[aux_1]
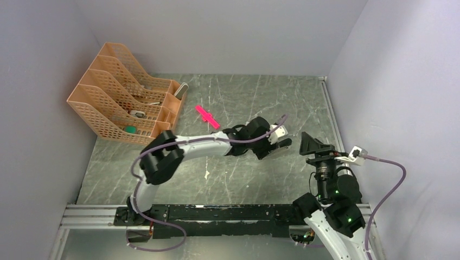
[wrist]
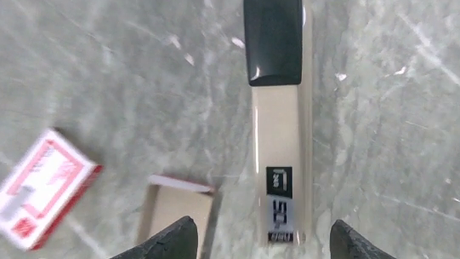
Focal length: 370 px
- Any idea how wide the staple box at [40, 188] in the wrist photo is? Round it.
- My estimate is 4 cm.
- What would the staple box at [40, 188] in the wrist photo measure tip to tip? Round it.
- 7 cm end to end.
